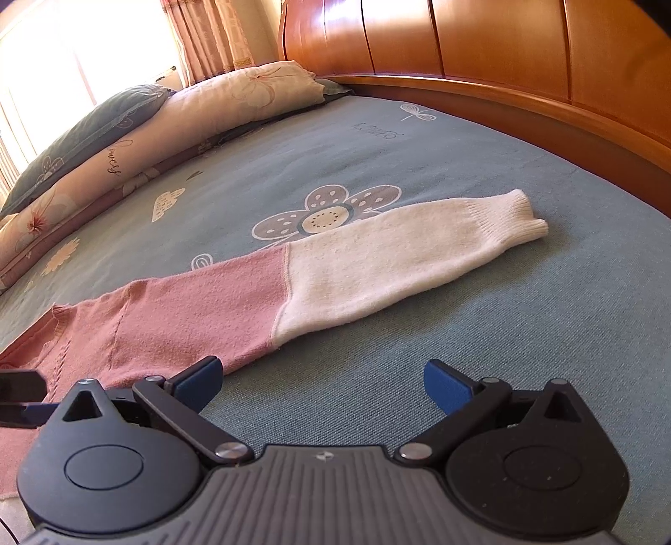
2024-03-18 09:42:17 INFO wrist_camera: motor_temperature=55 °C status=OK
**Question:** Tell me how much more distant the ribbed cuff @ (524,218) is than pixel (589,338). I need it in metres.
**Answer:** 0.066

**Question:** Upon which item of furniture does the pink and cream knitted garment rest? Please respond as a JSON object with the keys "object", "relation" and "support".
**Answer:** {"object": "pink and cream knitted garment", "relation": "on", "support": "bed"}

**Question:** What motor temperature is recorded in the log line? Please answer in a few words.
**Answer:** 55 °C

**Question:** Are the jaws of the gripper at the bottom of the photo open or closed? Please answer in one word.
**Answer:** Open

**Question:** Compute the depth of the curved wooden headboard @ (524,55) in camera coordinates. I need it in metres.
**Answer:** 0.257

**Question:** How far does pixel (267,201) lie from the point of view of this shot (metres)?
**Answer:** 0.378

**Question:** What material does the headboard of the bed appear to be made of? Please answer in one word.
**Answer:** Wood

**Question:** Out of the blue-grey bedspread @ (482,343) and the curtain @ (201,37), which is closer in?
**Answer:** blue-grey bedspread

